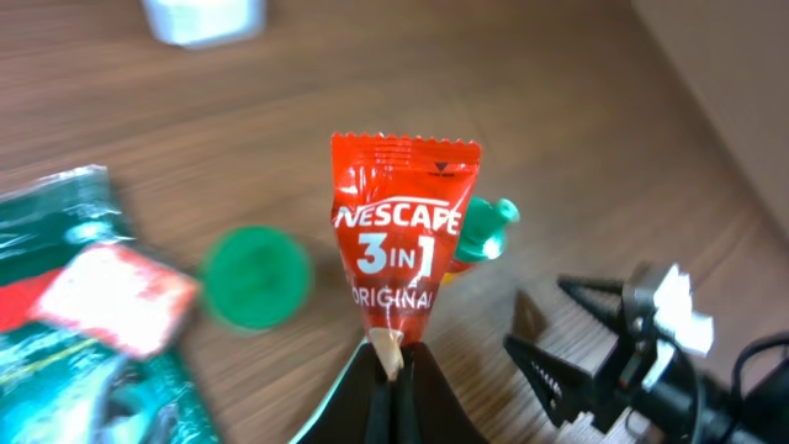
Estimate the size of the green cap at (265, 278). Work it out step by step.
True size ≈ 6.4 cm
Edge pixels: (205, 278), (311, 278)
Apparent size = 311 - 205 = 106 px
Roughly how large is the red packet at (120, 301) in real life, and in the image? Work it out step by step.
True size ≈ 7.8 cm
Edge pixels: (61, 272), (174, 329)
Apparent size = √((174 - 61)² + (329 - 272)²) = 127 px
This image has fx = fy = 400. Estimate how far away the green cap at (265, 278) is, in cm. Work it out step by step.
Depth = focal length × true size / apparent size = 400 × 6.4 / 106 = 24.2 cm
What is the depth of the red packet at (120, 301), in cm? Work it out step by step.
Depth = focal length × true size / apparent size = 400 × 7.8 / 127 = 24.6 cm
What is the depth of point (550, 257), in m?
0.456
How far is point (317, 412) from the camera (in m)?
0.317
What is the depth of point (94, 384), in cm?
25.9
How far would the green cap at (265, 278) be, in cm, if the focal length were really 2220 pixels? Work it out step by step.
Depth = focal length × true size / apparent size = 2220 × 6.4 / 106 = 134.0 cm
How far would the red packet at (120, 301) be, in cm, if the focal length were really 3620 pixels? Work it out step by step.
Depth = focal length × true size / apparent size = 3620 × 7.8 / 127 = 222.3 cm
